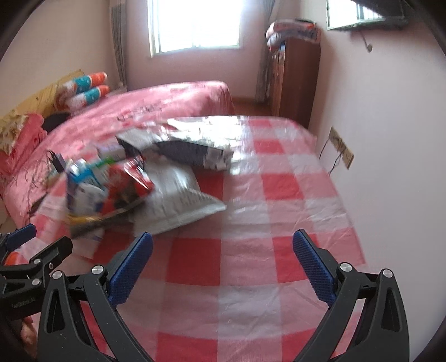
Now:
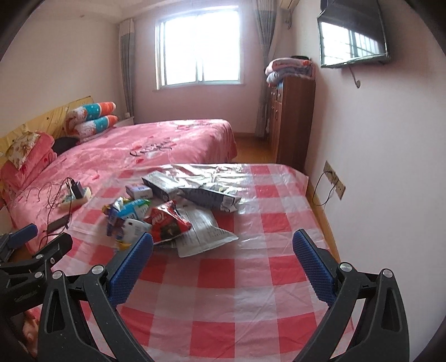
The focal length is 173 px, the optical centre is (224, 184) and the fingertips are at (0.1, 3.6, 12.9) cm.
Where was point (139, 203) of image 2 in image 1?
[98, 163]
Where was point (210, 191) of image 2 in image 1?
[191, 143]
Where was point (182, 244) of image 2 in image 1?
[141, 216]
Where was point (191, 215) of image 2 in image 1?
[163, 175]
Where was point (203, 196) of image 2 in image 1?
[181, 150]
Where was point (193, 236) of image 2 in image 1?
[156, 205]
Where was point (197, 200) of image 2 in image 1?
[175, 156]
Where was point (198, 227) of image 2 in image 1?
[167, 191]
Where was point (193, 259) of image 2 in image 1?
[161, 239]
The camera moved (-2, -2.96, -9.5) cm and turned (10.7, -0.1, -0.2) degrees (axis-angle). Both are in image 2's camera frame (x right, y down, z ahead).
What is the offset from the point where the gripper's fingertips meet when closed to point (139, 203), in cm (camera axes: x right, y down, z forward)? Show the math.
In image 1: (98, 163)
Lens distortion: too large to triangulate
Depth ≈ 29.7 cm
Right of the camera ≈ -16.2 cm
Down from the camera ≈ 3.7 cm
From the fingertips = (right, down, depth) - fingertips = (-16.2, 3.7, 29.7) - (0.1, 3.6, 12.9) = (-16.3, 0.1, 16.8) cm
Between the fingers? no
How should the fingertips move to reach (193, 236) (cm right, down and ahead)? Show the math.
In image 1: (156, 205)
Lens distortion: small
With the camera's turn undone = (156, 205) rotated by (-10.7, 0.1, 0.2) degrees = (153, 239)
Shift in x = 153 - 193 = -40 px
Pixels from centre = 153 - 224 = -71 px
Depth = (focal length × move right - pixels from centre × move ahead) / shift = (173 × (-2) - (-71) × (-9.5)) / (-40) = (-346 - 674.5) / (-40) = -1020.5 / (-40) = 25.5 cm
Right of the camera ≈ -4.9 cm
Down from the camera ≈ 8.1 cm
From the fingertips = (right, down, depth) - fingertips = (-4.9, 8.1, 25.5) - (0.1, 3.6, 12.9) = (-5.0, 4.5, 12.6) cm
Between the fingers? no
